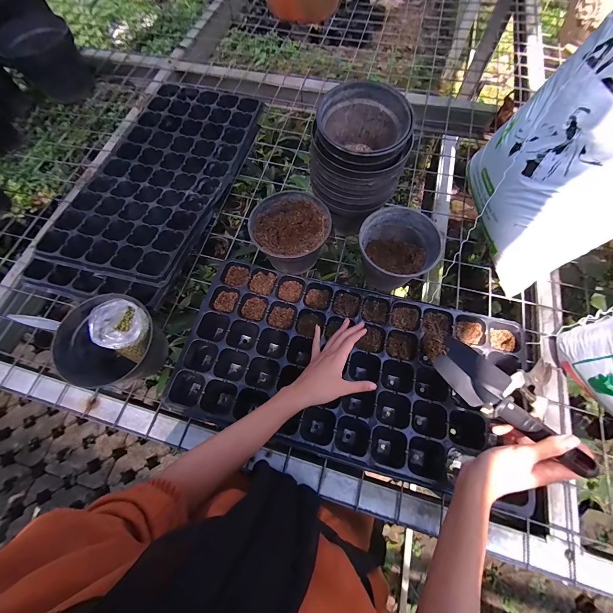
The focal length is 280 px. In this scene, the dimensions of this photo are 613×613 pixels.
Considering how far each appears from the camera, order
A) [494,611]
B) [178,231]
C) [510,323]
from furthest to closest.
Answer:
[494,611], [178,231], [510,323]

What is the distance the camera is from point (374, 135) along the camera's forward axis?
45.8 cm

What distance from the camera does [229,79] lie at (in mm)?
761

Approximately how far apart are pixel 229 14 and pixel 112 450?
177.4 cm

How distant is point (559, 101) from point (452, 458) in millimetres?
521

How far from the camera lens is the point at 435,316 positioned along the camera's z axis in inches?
18.96

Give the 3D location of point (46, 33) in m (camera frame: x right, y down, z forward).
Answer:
(-0.703, -0.738, 0.754)

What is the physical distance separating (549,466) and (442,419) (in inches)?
5.04

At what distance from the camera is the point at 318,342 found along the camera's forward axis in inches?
17.85

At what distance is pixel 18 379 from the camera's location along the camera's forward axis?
0.46 m

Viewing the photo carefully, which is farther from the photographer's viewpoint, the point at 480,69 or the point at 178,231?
the point at 480,69

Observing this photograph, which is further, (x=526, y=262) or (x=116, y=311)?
(x=526, y=262)

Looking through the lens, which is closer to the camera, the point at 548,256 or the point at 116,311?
the point at 116,311

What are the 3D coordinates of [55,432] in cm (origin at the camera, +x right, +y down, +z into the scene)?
(-113.7, 56.9, 126.4)

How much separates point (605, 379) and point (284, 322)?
462mm

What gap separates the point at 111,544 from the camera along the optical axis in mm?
219

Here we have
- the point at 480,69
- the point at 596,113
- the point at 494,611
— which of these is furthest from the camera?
the point at 480,69

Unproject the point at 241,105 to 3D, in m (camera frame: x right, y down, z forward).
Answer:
(-0.157, -0.485, 0.672)

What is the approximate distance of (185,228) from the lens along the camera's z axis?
20.50 inches

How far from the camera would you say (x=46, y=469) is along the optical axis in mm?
1191

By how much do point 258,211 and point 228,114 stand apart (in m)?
0.36

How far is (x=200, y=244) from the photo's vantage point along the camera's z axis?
54.6 cm

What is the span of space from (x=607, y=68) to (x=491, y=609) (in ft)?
5.15
